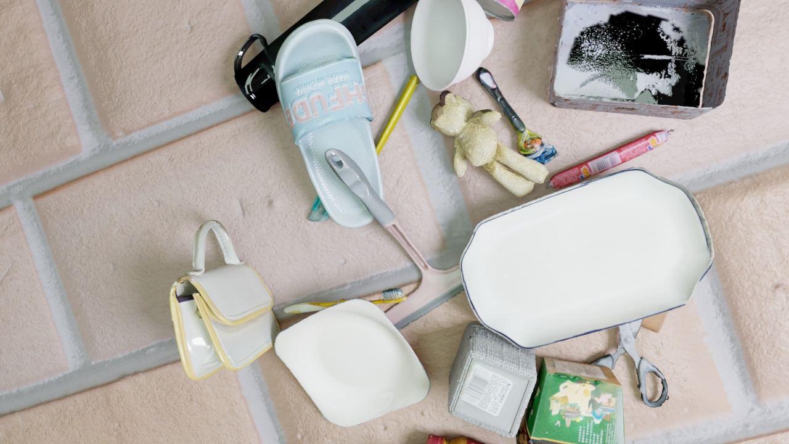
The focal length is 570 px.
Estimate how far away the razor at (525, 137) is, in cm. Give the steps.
Opposite edges: (475, 74), (549, 161)
Physical size parallel to the image plane ≈ 13.8 cm
Size in the image = √((549 - 475)² + (161 - 74)²) = 114 px
Distance from the camera = focal length × physical size / size in the image = 570 × 13.8 / 114 = 69.0 cm
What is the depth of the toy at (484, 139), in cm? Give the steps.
Opposite edges: (442, 91), (528, 194)
Physical size parallel to the image plane ≈ 15.8 cm
Size in the image = √((528 - 442)² + (194 - 91)²) = 134 px
Distance from the camera = focal length × physical size / size in the image = 570 × 15.8 / 134 = 67.2 cm
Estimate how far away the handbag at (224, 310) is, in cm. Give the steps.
Opposite edges: (211, 220), (211, 375)
Physical size parallel to the image plane ≈ 18.7 cm
Size in the image = 375 - 220 = 155 px
Distance from the camera = focal length × physical size / size in the image = 570 × 18.7 / 155 = 68.8 cm
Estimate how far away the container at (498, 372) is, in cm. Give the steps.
Opposite edges: (504, 339), (472, 423)
Physical size parallel to the image plane ≈ 10.5 cm
Size in the image = √((504 - 472)² + (423 - 339)²) = 90 px
Distance from the camera = focal length × physical size / size in the image = 570 × 10.5 / 90 = 66.5 cm
